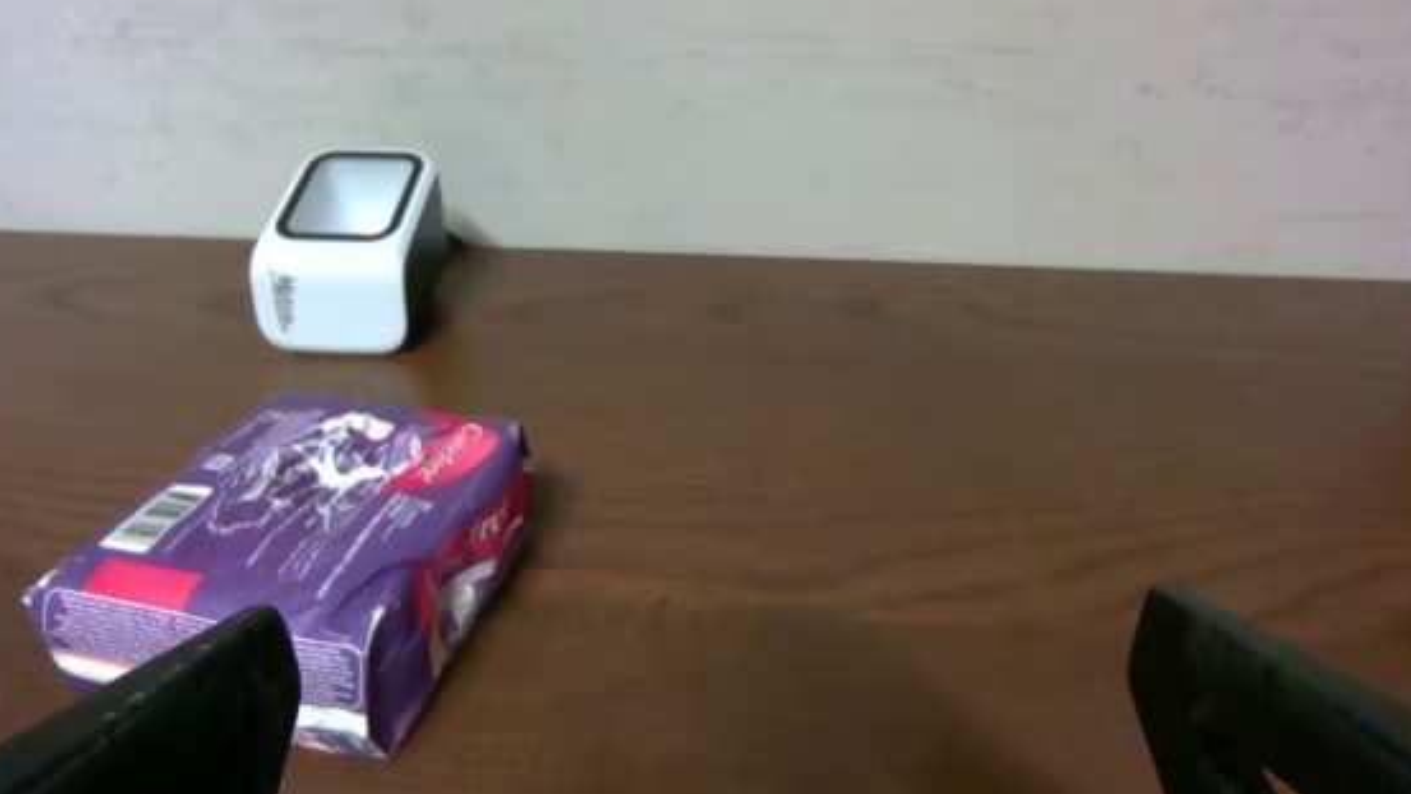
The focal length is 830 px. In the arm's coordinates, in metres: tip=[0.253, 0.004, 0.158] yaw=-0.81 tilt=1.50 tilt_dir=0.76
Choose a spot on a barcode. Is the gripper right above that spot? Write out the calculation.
Barcode: at (141, 529)
Where the gripper would land: below the image
Offset right in the image ≈ -0.182 m
Offset up in the image ≈ 0.143 m
Image right, in the arm's axes = (cos(yaw), sin(yaw)) = (cos(-0.81), sin(-0.81)) = (0.689, -0.724)
Image up, in the arm's axes = (-sin(yaw), cos(yaw)) = (0.724, 0.689)
Move = offset right × image right + offset up × image up = -0.182 × (0.689, -0.724) + 0.143 × (0.724, 0.689) = (-0.022, 0.230) m
New position = tip + move = (0.253, 0.004) + (-0.022, 0.230) = (0.231, 0.234) m
Length of the move = √((-0.022)² + 0.230²) = 0.231 m
Lined up (within 0.02 m)? 0.231 ≥ 0.02, so no
